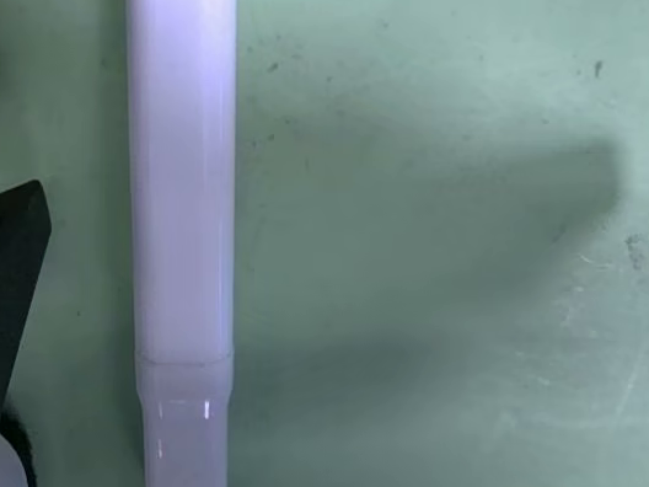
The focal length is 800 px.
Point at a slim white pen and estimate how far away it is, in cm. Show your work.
Pixel: (182, 170)
Edges: (130, 177), (234, 177)
Size in pixels = 234 - 130 = 104 px
Physical size ≈ 1.5 cm
Distance = focal length * physical size / size in pixels = 800 * 1.5 / 104 = 11.5 cm
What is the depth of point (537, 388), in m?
0.14
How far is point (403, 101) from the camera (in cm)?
12.7
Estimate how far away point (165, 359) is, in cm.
12.4
